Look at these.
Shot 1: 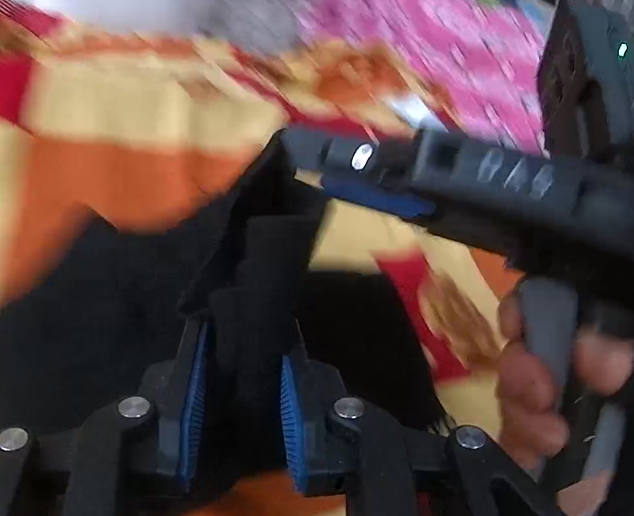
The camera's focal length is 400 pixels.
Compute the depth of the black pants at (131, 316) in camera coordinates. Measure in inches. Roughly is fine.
approx. 6 inches
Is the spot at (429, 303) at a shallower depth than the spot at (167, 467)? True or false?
false
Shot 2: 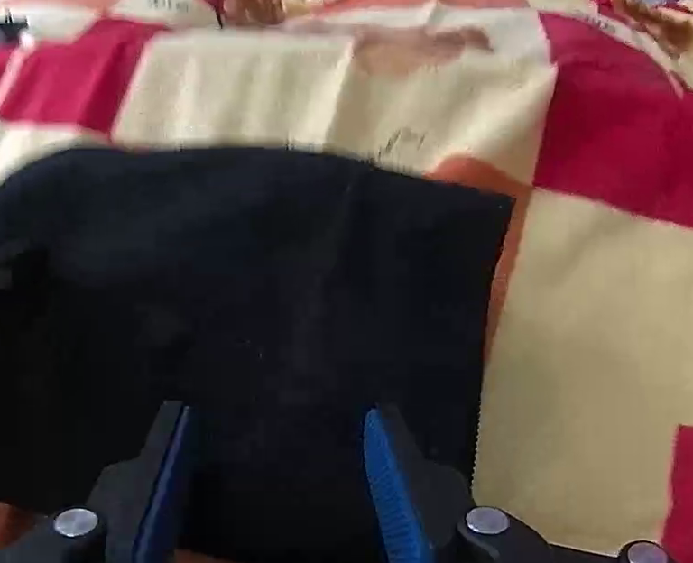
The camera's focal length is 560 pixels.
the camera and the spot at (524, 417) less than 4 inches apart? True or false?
false
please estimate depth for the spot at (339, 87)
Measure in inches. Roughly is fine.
approx. 10 inches
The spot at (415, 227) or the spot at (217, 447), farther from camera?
the spot at (415, 227)
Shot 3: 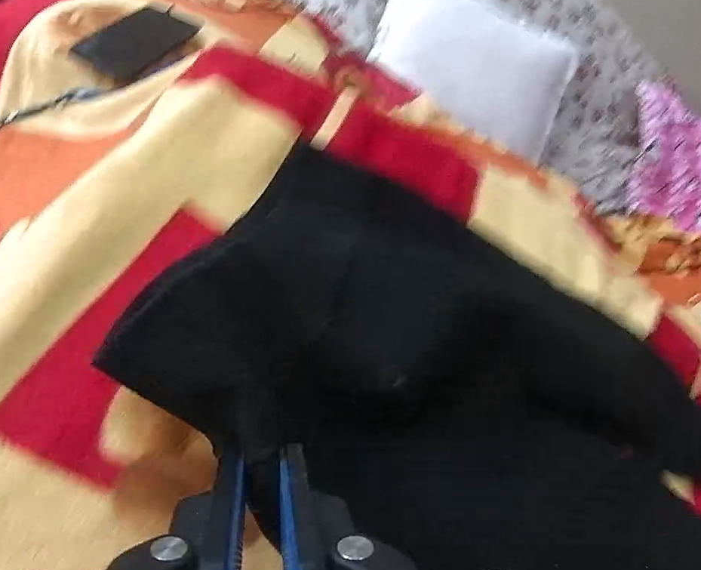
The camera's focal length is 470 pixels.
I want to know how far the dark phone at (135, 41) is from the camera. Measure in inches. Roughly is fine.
approx. 15 inches
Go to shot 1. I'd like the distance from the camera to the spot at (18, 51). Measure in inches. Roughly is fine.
approx. 18 inches
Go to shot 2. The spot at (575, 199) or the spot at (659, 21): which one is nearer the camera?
the spot at (575, 199)
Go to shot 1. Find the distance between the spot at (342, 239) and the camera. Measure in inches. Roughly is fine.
approx. 14 inches
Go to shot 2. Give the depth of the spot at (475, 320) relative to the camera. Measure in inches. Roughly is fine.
approx. 6 inches
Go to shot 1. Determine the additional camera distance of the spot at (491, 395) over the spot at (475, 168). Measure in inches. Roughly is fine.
approx. 8 inches
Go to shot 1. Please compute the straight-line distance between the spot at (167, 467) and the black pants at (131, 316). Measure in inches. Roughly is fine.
approx. 4 inches
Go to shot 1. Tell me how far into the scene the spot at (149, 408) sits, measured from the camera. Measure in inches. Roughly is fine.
approx. 3 inches
